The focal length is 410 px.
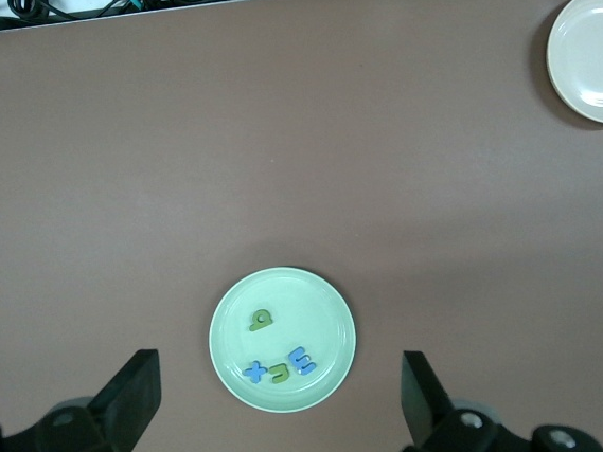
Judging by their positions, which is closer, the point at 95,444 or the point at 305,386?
the point at 95,444

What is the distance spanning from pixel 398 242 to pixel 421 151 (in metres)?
0.14

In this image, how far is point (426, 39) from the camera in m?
0.59

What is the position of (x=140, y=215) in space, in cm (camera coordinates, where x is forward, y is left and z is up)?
(58.7, 23.0, 1.5)

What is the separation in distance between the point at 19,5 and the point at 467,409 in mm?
733

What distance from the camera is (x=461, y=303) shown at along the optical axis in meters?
0.59

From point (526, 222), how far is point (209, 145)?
1.557ft

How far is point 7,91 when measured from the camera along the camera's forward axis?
58.4 cm

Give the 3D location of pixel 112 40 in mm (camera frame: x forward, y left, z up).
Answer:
(586, 272, 267)

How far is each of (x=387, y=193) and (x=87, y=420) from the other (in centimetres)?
52.7

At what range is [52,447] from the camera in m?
0.10

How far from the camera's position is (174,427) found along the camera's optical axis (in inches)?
23.20

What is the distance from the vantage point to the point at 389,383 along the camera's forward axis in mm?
592

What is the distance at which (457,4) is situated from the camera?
593mm

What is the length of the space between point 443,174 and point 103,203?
1.612 feet

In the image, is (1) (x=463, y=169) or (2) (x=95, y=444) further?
(1) (x=463, y=169)

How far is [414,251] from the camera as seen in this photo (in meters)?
0.59

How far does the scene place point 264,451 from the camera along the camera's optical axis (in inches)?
23.26

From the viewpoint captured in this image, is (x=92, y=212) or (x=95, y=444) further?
(x=92, y=212)

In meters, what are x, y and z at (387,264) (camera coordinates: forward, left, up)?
(0.592, -0.124, -0.055)

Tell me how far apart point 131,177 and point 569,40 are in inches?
26.23
